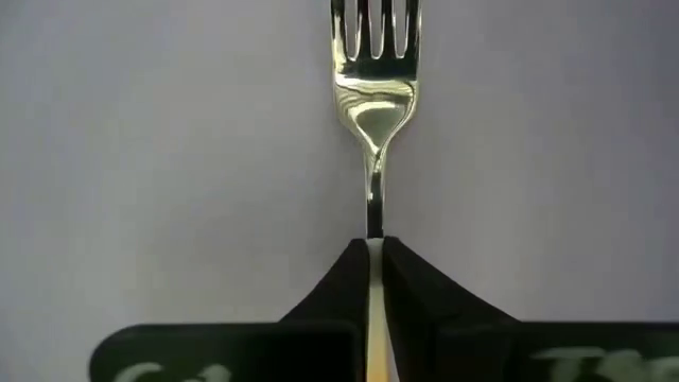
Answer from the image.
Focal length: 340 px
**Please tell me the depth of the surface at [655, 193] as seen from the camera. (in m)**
Close to 0.123 m.

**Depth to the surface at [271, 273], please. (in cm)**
Close to 13.5 cm.

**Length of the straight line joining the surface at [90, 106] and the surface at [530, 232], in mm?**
Just about 174 mm.

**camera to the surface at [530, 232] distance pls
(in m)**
About 0.126 m.

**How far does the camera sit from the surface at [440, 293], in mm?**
It's about 69 mm away.

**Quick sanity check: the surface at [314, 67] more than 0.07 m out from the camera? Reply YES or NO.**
YES

